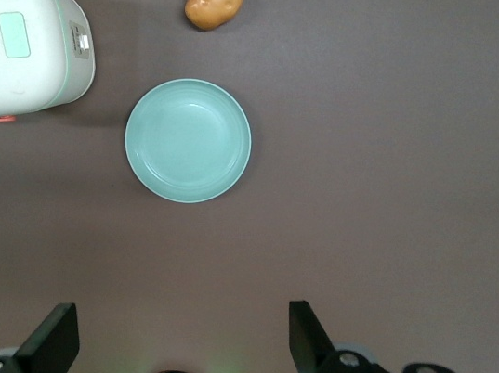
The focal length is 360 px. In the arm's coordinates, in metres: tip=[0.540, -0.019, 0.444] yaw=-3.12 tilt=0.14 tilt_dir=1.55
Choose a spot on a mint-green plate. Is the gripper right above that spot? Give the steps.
Mint-green plate: at (188, 136)
Spot straight below the gripper: (205, 136)
Offset right in the image ≈ -0.029 m
Offset up in the image ≈ 0.001 m
Image right, in the arm's axes = (cos(yaw), sin(yaw)) = (cos(-3.12), sin(-3.12)) = (-1.000, -0.022)
Image up, in the arm's axes = (-sin(yaw), cos(yaw)) = (0.022, -1.000)
Move = offset right * image right + offset up * image up = -0.029 * (-1.000, -0.022) + 0.001 * (0.022, -1.000) = (0.029, 0.000) m
Goal = tip + move = (0.540, -0.019) + (0.029, 0.000) = (0.569, -0.019) m
Distance to move = sqrt(0.029^2 + 0.000^2) = 0.029 m
Lined up (within 0.02 m)? 0.029 >= 0.02, so no
